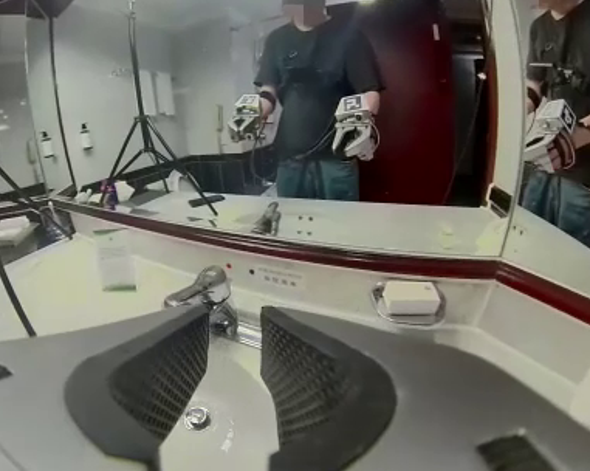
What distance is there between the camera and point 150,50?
48.20 inches

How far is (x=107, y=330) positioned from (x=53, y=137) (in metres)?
1.583

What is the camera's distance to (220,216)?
0.874 meters

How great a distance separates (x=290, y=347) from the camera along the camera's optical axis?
9.8 centimetres

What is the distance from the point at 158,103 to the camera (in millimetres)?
1389

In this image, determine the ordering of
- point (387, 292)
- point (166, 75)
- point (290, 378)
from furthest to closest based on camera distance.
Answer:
point (166, 75), point (387, 292), point (290, 378)

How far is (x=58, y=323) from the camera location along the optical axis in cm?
32.5

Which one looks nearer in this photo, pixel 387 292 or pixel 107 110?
pixel 387 292

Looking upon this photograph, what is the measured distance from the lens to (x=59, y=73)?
683 mm

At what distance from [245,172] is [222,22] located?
1312 millimetres

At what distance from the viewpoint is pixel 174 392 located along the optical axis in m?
0.083

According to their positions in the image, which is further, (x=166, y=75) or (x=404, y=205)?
(x=166, y=75)

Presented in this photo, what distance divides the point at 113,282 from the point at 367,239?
2.218 feet

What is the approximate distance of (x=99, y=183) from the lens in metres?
1.137

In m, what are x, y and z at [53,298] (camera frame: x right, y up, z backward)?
(-0.551, -0.186, -0.377)

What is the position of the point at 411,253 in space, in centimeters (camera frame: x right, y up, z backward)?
(18.1, -3.1, -36.8)

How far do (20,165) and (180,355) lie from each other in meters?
1.630
